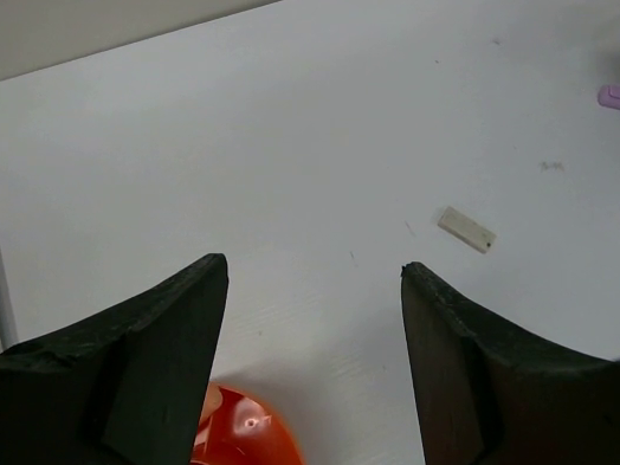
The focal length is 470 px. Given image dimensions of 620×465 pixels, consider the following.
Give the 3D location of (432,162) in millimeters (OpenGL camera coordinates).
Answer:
(129, 73, -481)

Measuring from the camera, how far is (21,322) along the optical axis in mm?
425

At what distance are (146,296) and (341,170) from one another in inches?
15.02

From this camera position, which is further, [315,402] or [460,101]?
[460,101]

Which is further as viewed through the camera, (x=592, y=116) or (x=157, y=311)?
(x=592, y=116)

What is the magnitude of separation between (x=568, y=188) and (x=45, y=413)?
520 millimetres

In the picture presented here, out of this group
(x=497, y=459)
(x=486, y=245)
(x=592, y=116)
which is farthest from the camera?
(x=592, y=116)

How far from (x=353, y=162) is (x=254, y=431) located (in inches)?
10.62

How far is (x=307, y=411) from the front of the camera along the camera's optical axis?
1.327ft

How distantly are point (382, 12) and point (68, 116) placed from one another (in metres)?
0.372

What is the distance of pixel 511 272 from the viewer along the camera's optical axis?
44.6 cm

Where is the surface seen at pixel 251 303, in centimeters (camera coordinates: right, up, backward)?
(-5.3, -6.5, -43.3)

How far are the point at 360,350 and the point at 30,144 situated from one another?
389mm

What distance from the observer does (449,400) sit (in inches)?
3.44

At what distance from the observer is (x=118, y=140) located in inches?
19.00

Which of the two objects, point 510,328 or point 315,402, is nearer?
point 510,328

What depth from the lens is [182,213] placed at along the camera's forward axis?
0.459 metres

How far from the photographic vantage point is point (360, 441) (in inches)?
15.64

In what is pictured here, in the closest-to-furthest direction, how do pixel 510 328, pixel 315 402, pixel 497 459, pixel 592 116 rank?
pixel 497 459 → pixel 510 328 → pixel 315 402 → pixel 592 116

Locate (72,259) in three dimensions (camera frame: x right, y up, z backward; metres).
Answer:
(-0.221, -0.025, -0.443)

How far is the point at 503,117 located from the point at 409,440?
0.347 metres

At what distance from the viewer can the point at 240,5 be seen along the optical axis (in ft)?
1.750

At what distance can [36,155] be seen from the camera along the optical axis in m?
0.476
